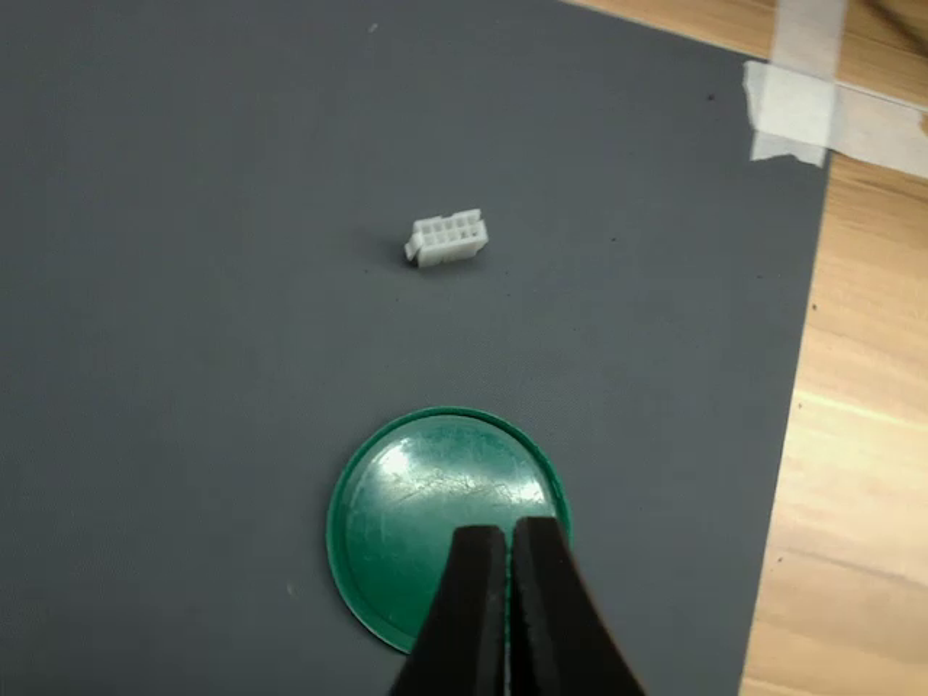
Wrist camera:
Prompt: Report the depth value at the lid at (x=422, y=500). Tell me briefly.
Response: Seen from the camera, the lid at (x=422, y=500) lies at a depth of 311 mm.

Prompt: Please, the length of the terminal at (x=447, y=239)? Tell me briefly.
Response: End to end, the terminal at (x=447, y=239) spans about 30 mm.

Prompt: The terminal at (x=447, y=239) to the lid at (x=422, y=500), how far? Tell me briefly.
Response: From the terminal at (x=447, y=239) to the lid at (x=422, y=500) it is 93 mm.

